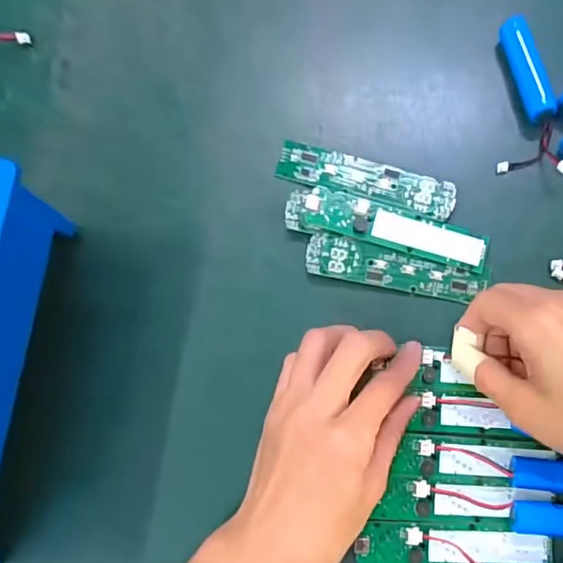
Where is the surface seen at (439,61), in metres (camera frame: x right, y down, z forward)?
(0.111, -0.146, 0.371)

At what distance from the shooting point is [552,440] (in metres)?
0.242

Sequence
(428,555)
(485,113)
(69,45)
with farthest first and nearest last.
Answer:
1. (69,45)
2. (485,113)
3. (428,555)

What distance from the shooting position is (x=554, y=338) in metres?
0.237

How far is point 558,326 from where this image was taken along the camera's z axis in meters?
0.239

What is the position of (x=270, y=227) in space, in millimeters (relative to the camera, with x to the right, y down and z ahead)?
(-3, -31, 357)

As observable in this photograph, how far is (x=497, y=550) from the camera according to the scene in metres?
0.285

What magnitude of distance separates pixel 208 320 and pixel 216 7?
217 millimetres

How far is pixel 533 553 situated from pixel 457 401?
0.326 feet

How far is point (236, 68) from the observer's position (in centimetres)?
39.5

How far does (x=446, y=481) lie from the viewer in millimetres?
299

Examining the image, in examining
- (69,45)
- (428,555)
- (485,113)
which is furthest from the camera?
(69,45)

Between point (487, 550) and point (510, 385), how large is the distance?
10.6cm

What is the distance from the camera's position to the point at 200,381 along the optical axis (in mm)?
344

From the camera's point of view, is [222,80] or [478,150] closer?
[478,150]

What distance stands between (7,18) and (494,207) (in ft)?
1.113

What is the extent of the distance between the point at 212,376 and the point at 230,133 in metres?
0.159

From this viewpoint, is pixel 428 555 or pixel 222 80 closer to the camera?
pixel 428 555

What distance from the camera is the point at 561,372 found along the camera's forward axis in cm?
23.4

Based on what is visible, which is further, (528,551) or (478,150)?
(478,150)

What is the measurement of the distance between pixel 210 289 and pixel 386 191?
0.127 meters

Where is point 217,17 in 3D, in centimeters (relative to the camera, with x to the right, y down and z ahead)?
(-3.7, -17.5, 40.6)

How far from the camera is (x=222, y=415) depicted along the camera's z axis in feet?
1.124
